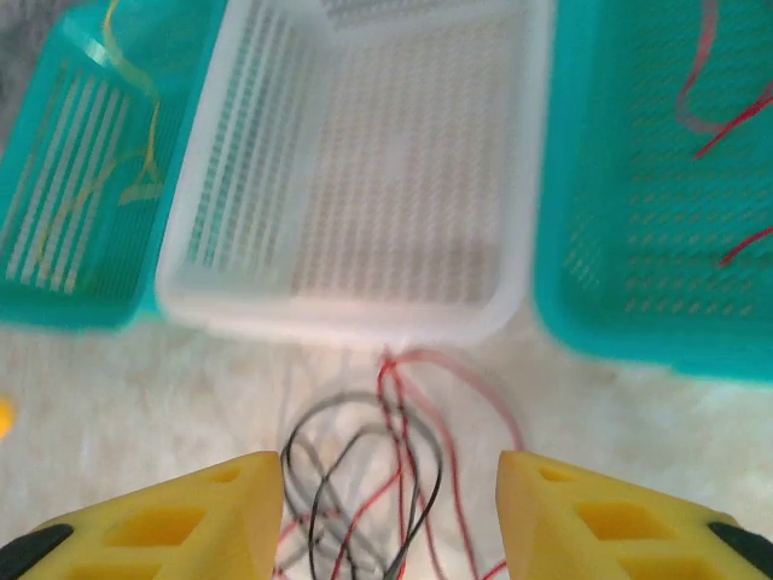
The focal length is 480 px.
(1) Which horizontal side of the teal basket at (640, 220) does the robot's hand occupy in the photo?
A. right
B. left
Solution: B
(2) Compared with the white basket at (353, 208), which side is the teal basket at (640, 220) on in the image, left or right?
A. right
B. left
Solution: A
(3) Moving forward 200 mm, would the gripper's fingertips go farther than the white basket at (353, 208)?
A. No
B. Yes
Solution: A
